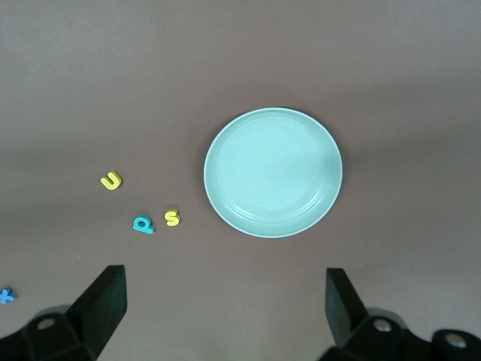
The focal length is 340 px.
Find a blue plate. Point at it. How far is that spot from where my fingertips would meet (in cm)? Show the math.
Where the fingertips would meet: at (229, 275), depth ≈ 16.4 cm
Blue plate: at (273, 165), depth ≈ 50.1 cm
Ahead = object depth − fingertip depth = 50.1 − 16.4 = 33.7 cm
Right of the fingertips ≈ 4.3 cm
Down from the fingertips ≈ -3.9 cm
Distance = √(ahead² + right² + down²) = √(33.7² + 4.3² + (-3.9)²) = 34.2 cm
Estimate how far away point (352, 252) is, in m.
0.55
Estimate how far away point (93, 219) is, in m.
0.53
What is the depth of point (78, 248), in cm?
54.2
